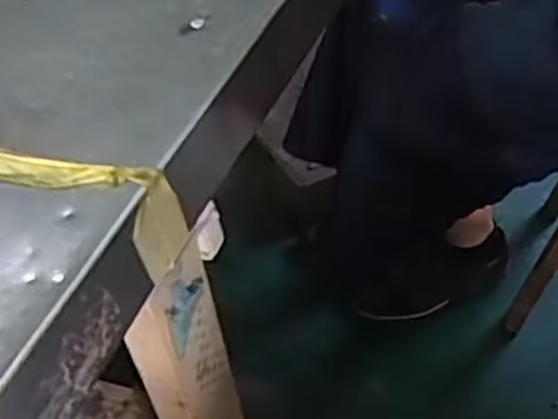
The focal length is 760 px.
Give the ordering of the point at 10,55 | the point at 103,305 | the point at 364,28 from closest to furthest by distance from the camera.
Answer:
the point at 103,305, the point at 10,55, the point at 364,28

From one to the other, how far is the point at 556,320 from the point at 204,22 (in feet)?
2.705

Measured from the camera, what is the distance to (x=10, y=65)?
514 mm

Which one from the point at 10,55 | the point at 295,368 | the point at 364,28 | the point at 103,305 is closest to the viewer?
the point at 103,305

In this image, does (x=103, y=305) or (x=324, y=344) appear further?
(x=324, y=344)

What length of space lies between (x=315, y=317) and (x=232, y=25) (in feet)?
2.397

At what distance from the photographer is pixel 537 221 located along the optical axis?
132.9 centimetres

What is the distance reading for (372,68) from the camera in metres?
0.854

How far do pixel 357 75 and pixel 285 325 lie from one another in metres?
0.432

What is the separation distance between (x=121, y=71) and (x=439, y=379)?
768 mm

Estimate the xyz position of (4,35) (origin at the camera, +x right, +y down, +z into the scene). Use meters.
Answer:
(-0.173, -0.109, 0.546)

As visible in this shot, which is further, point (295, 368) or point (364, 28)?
point (295, 368)

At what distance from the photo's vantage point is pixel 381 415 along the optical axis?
1.082 meters

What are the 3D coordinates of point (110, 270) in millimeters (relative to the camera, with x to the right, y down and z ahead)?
(-83, 32, 398)

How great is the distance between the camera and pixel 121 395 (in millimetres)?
1057

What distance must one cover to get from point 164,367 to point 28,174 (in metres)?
0.380

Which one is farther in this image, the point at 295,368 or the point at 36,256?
the point at 295,368

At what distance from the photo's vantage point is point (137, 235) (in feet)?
1.360

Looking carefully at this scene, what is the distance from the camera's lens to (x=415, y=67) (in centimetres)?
83.5

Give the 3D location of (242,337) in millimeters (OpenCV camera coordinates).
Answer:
(-53, 198, 1166)

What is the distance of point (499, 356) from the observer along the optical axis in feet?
3.658

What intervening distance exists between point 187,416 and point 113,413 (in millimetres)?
235

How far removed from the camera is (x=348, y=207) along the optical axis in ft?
3.698
